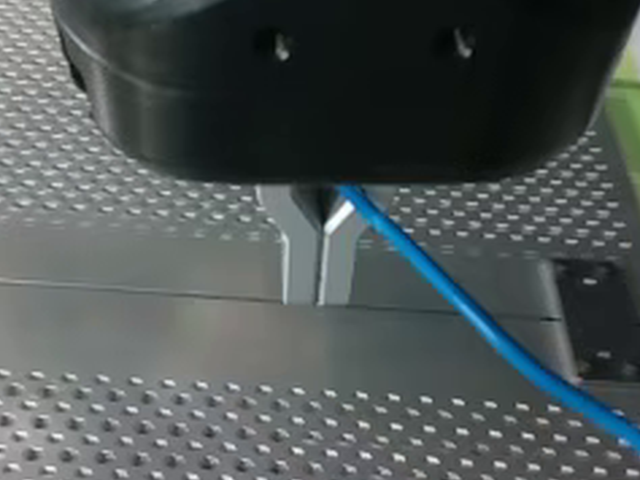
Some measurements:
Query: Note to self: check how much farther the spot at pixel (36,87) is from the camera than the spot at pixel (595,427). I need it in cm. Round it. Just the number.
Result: 14
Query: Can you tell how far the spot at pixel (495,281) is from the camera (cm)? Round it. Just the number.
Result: 58
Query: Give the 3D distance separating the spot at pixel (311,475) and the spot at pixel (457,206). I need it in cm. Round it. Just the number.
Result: 25
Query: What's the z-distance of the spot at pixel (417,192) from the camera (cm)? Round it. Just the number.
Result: 63
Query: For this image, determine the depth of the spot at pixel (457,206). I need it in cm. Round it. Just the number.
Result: 63
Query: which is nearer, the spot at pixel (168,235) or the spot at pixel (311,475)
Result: spot at pixel (311,475)
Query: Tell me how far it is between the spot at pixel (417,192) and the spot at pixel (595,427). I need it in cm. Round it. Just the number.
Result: 21
